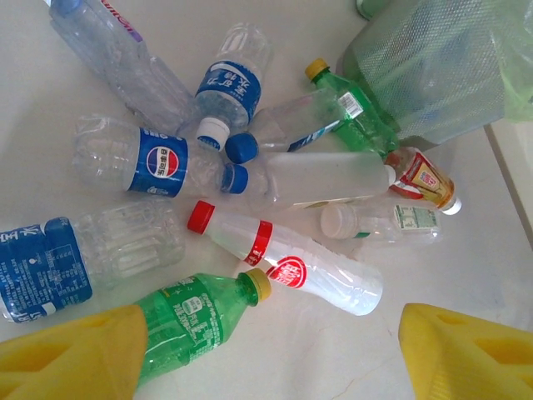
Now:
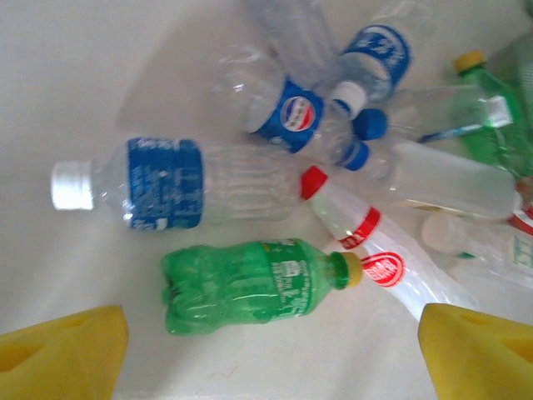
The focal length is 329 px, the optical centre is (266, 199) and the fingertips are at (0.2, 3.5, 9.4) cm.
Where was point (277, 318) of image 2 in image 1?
[196, 355]
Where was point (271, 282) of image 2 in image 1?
[177, 325]
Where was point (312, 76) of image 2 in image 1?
[172, 122]
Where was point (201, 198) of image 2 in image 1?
[82, 270]
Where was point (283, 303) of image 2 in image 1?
[195, 340]
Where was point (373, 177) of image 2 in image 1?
[260, 193]
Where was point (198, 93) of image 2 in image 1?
[65, 168]
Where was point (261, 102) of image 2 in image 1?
[122, 161]
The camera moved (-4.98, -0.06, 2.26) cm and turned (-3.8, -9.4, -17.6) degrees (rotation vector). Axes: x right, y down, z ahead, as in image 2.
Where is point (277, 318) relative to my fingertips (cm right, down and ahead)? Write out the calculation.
Match in image 1: (196, 355)
Lens distortion: small
Without the rotation = (196, 355) rotated by (3.8, 9.4, 17.6) degrees = (213, 306)
Disparity in x = 213 - 277 = -64 px
Pixels from centre = 213 - 266 = -53 px
Depth = (focal length · move right - pixels from centre · move ahead) / disparity = (329 · (-4.98) - (-53) · 2.26) / (-64) = (-1638.42 - (-119.78)) / (-64) = -1518.64 / (-64) = 23.7 cm
Right of the camera = (x - centre x) · depth / focal length = (277 - 266) · 23.7 / 329 = 0.8 cm
Down from the camera = (y - centre y) · depth / focal length = (318 - 199) · 23.7 / 329 = 8.6 cm
Offset = (right, down, depth) - fingertips = (0.8, 8.6, 23.7) - (0.2, 3.5, 9.4) = (0.6, 5.1, 14.3) cm
Is that point where the fingertips would close? no
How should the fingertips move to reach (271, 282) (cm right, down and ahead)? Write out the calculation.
Match in image 1: (177, 325)
Lens distortion: small
Without the rotation = (177, 325) rotated by (3.8, 9.4, 17.6) degrees = (205, 274)
Disparity in x = 205 - 271 = -66 px
Pixels from centre = 205 - 266 = -61 px
Depth = (focal length · move right - pixels from centre · move ahead) / disparity = (329 · (-4.98) - (-61) · 2.26) / (-66) = (-1638.42 - (-137.86)) / (-66) = -1500.56 / (-66) = 22.7 cm
Right of the camera = (x - centre x) · depth / focal length = (271 - 266) · 22.7 / 329 = 0.3 cm
Down from the camera = (y - centre y) · depth / focal length = (282 - 199) · 22.7 / 329 = 5.7 cm
Offset = (right, down, depth) - fingertips = (0.3, 5.7, 22.7) - (0.2, 3.5, 9.4) = (0.1, 2.2, 13.3) cm
Is that point where the fingertips would close? no
